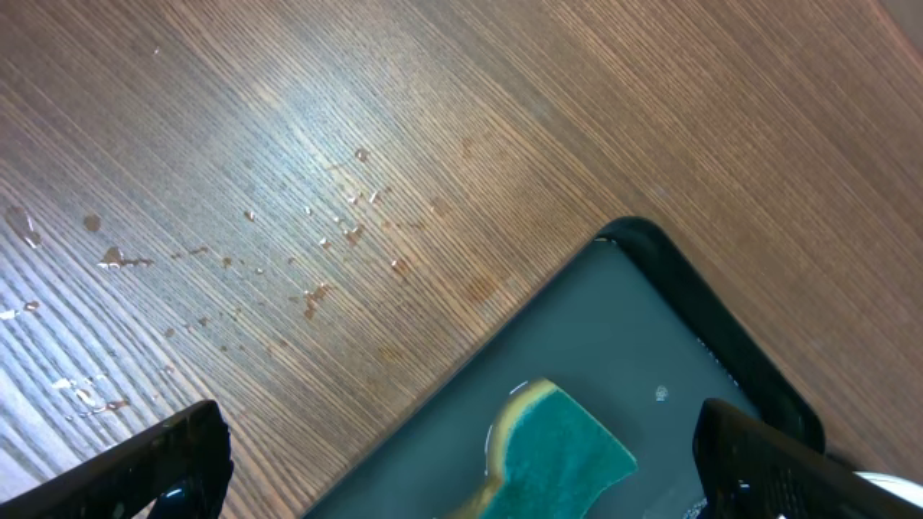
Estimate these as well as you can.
Relative to my gripper, is the small black tray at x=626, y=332 on the left or the right?
=> right
If I wanted my jaws lined up with the green sponge, how far would I slide sideways? Give it in cm.
=> right: 5.2 centimetres
In the direction the gripper is pointing, how far off is the small black tray? Give it in cm.
=> 16.9 centimetres
Is the green sponge still farther away than 5 centimetres along the line the tool tip is pointing?
=> yes
in gripper-cam coordinates, is the green sponge an up move or a down move?
=> down
